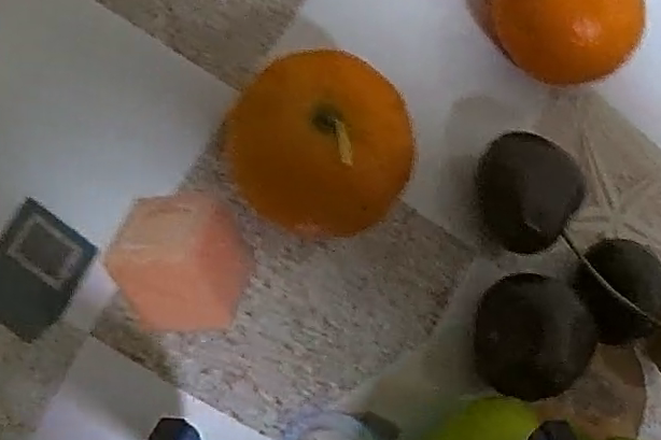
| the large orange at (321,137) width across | 36 millimeters |
